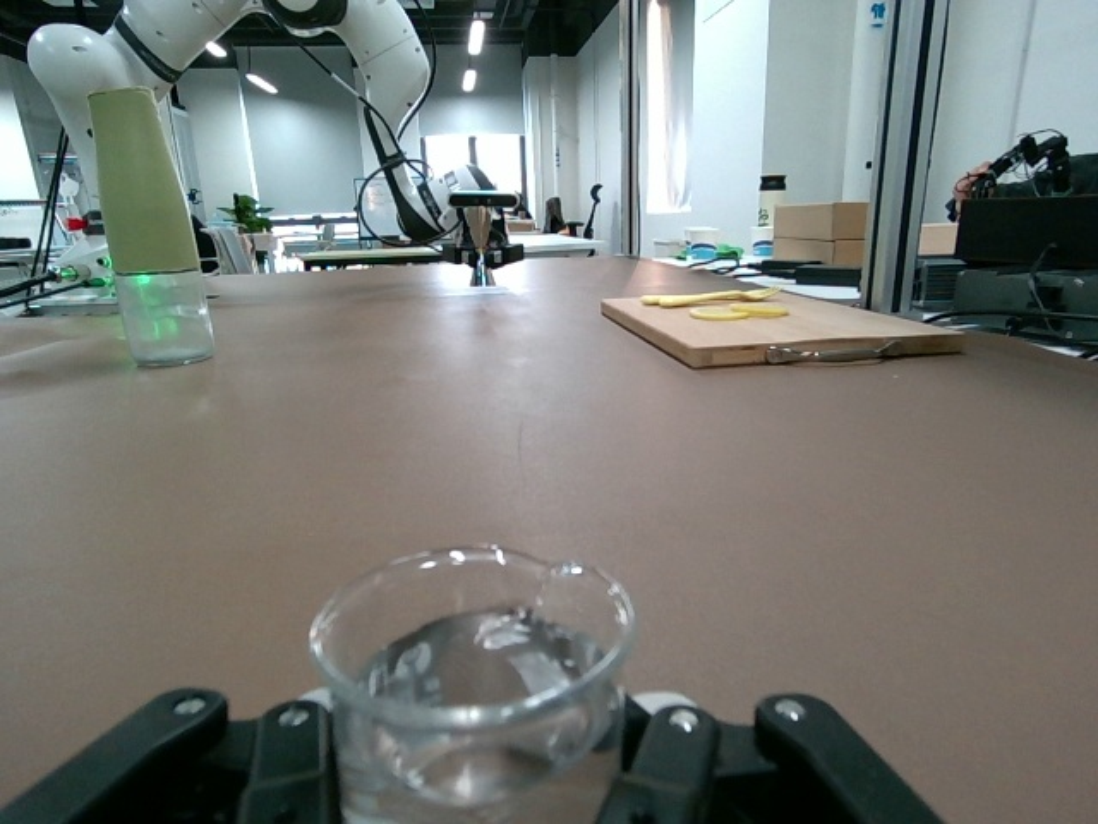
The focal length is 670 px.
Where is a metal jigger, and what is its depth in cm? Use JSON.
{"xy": [477, 215], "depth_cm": 108.8}
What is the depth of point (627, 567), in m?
0.232
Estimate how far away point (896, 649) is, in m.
0.183
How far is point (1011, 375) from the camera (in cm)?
47.4
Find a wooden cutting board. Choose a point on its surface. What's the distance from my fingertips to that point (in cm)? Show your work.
Where the fingertips would meet: at (509, 656), depth ≈ 16.4 cm
Wooden cutting board: at (817, 325), depth ≈ 59.2 cm
Ahead = object depth - fingertip depth = 59.2 - 16.4 = 42.8 cm
Right of the fingertips ≈ 24.7 cm
Down from the fingertips ≈ -14.0 cm
Straight-line distance = √(ahead² + right² + down²) = √(42.8² + 24.7² + (-14.0)²) = 51.4 cm
